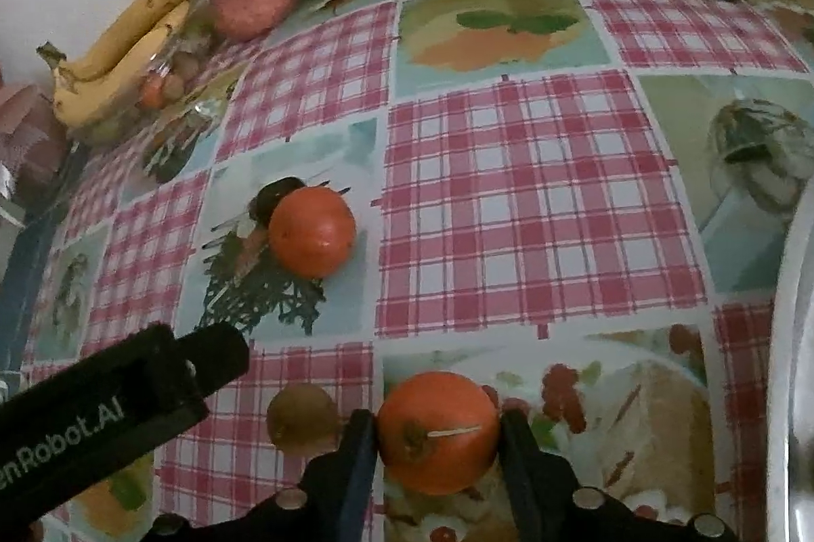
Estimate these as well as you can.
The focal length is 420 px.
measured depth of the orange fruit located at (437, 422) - 11 centimetres.
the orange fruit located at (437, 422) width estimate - 3 centimetres.
